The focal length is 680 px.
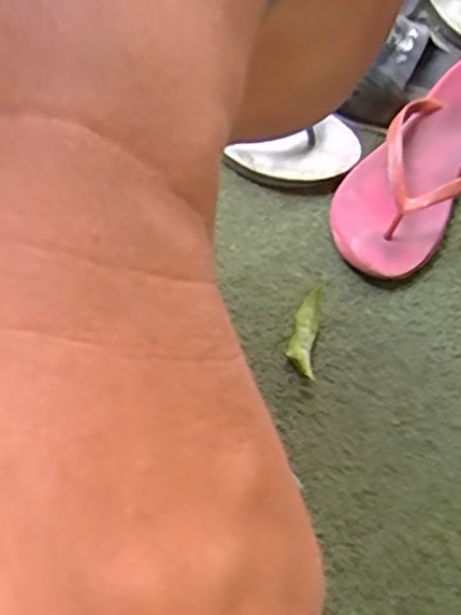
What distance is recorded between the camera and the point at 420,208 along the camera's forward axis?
58.8 centimetres

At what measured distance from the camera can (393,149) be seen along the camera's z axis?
613mm

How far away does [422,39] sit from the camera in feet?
2.331

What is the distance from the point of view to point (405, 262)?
59.8 centimetres

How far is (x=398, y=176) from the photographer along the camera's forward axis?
604mm

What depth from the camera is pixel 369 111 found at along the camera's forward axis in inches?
26.93
